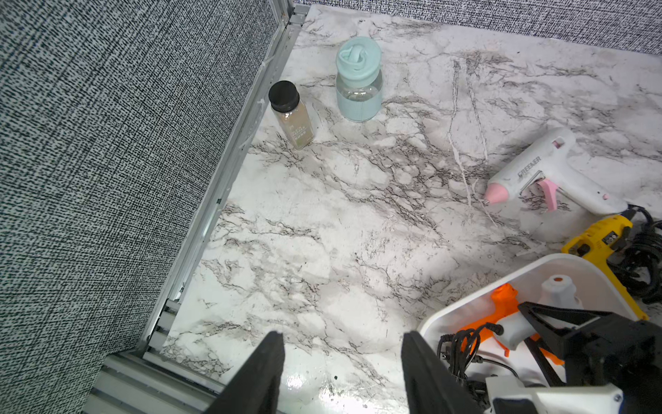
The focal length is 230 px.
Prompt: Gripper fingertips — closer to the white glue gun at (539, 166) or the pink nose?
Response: The pink nose

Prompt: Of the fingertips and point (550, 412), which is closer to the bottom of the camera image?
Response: Point (550, 412)

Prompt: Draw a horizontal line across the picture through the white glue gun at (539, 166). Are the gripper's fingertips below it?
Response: Yes

